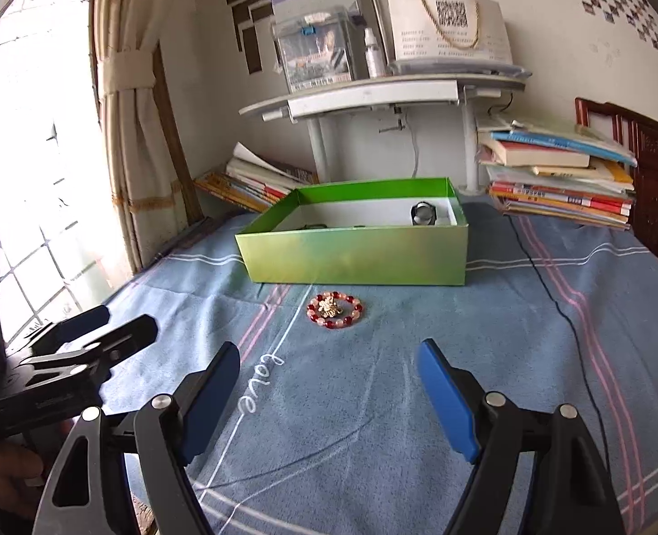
Is the dark watch at (424,213) farther from the camera than the white stand at (380,94)? (yes/no) yes
Compare the depth of the open green box at (357,260) and the surface at (478,356). Which is farther? the open green box at (357,260)
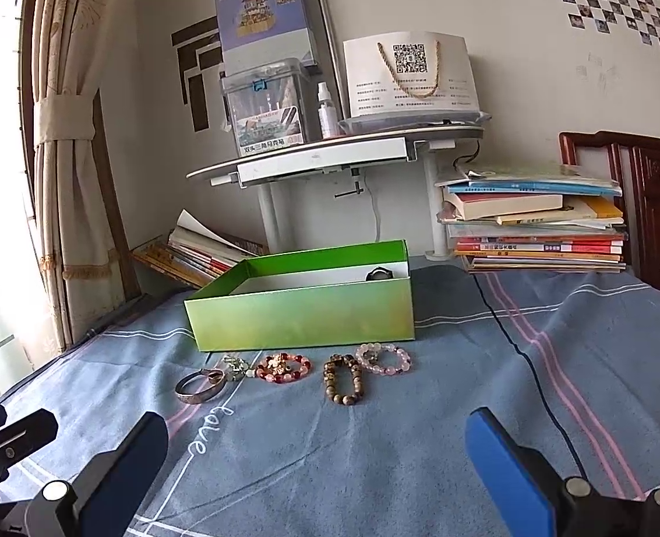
Is the open green box at (304,311) farther from the camera than the surface at (63,146)? (yes/no) no
Compare the depth of the surface at (116,474) and the surface at (606,404). Which is farther? the surface at (606,404)
